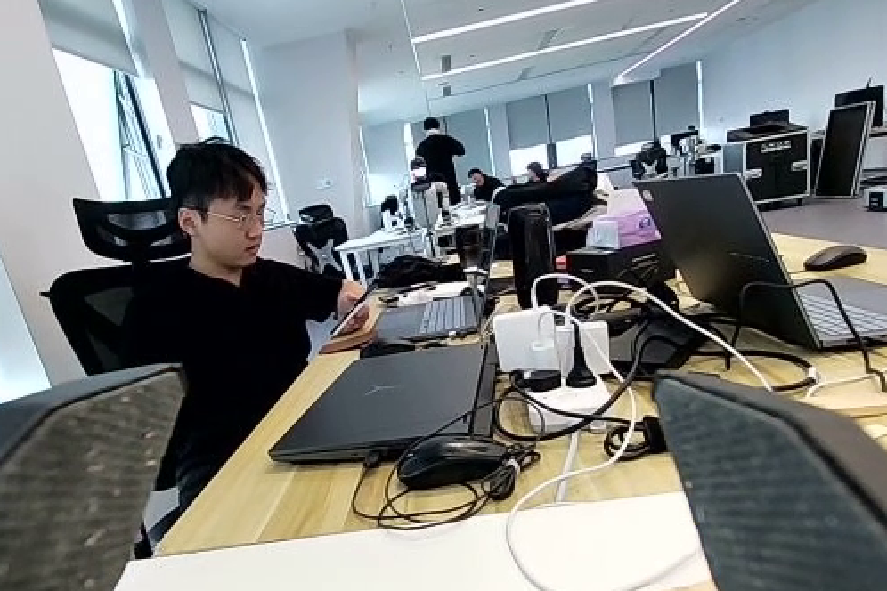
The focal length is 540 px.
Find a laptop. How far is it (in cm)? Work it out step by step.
Pixel: (357, 408)
Endpoints: (296, 422), (493, 388)
Size in the image = √((493 - 296)² + (422 - 388)²) = 200 px
Real size ≈ 26.6 cm
Distance = focal length × real size / size in the image = 540 × 26.6 / 200 = 71.8 cm
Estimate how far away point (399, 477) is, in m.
0.53
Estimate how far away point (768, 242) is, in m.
0.64
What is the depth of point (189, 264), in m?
1.23
